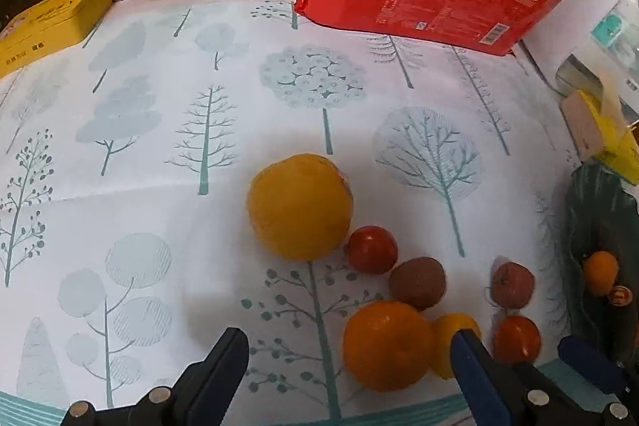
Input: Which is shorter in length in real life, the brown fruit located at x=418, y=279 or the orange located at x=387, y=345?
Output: the brown fruit
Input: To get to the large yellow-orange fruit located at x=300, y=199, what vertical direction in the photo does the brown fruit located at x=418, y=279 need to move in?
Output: up
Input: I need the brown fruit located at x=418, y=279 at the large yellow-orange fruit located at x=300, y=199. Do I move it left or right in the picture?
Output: left
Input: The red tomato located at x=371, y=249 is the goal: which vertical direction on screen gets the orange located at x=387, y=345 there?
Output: up
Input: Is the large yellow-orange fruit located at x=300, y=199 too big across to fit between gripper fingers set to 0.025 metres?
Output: yes
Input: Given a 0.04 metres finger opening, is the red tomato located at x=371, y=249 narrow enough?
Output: yes
